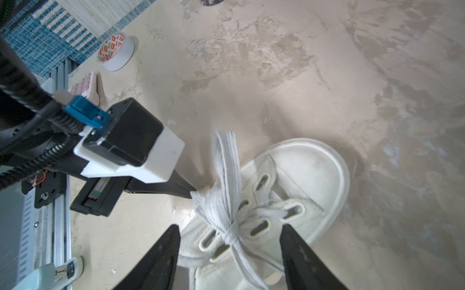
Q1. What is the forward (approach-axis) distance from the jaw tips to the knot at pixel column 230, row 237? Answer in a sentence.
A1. The gripper's remaining advance to be level with the knot at pixel column 230, row 237 is 18 millimeters.

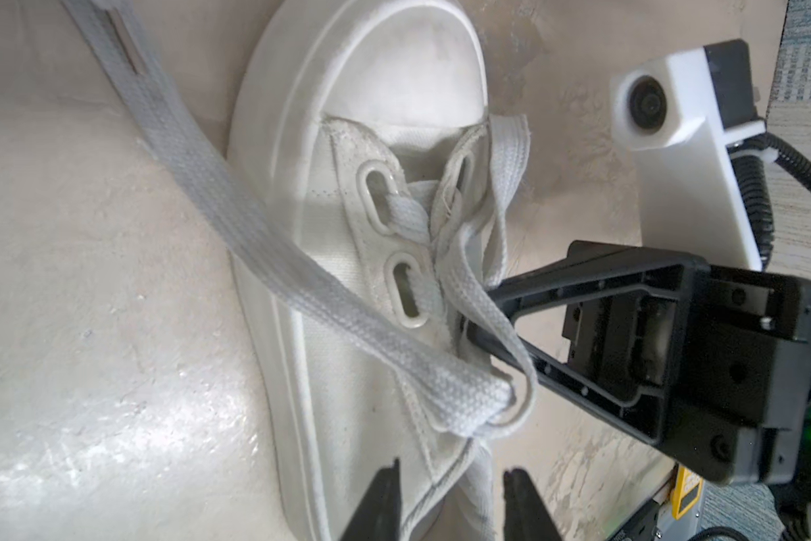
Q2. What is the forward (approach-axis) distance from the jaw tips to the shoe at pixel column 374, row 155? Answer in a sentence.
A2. The gripper's remaining advance to be level with the shoe at pixel column 374, row 155 is 83 millimeters.

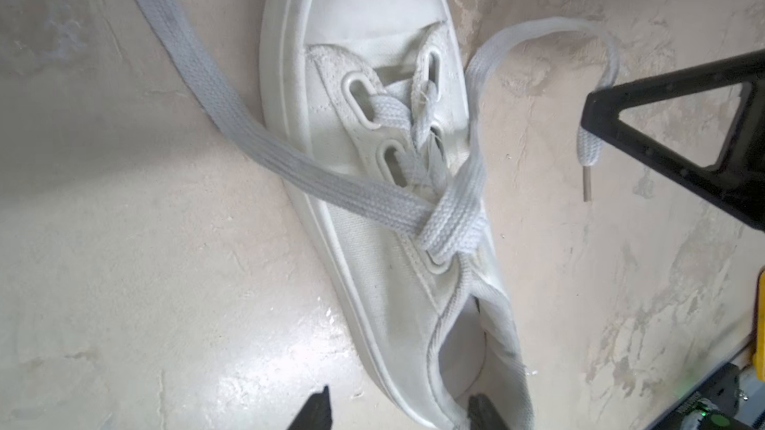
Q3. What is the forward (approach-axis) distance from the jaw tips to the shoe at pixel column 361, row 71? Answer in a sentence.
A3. The gripper's remaining advance to be level with the shoe at pixel column 361, row 71 is 95 millimeters.

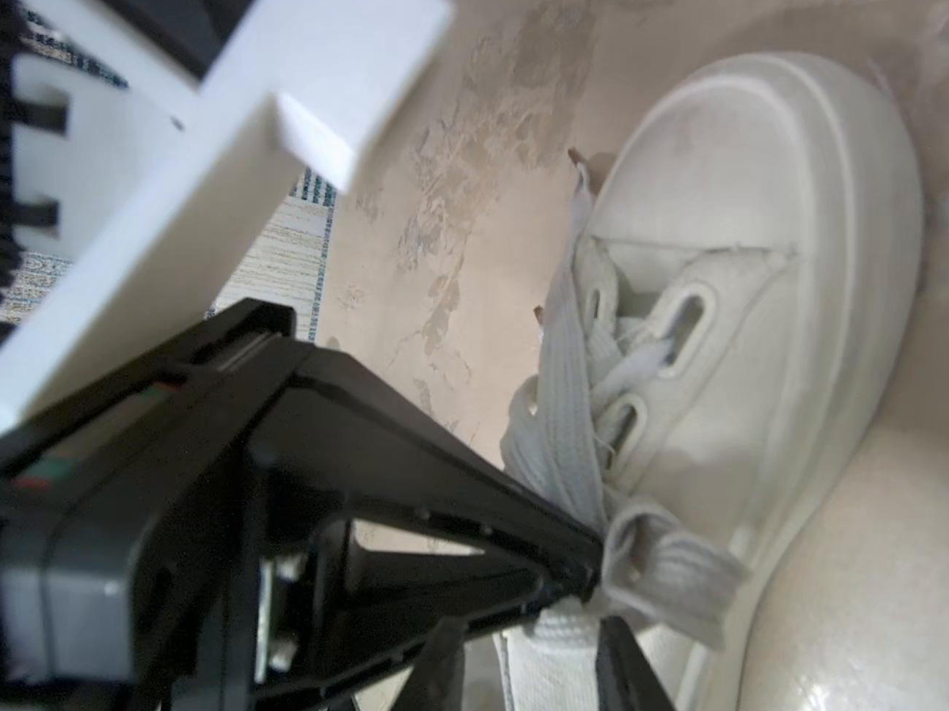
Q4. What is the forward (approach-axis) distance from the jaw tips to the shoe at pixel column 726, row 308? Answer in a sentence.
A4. The gripper's remaining advance to be level with the shoe at pixel column 726, row 308 is 47 millimeters.

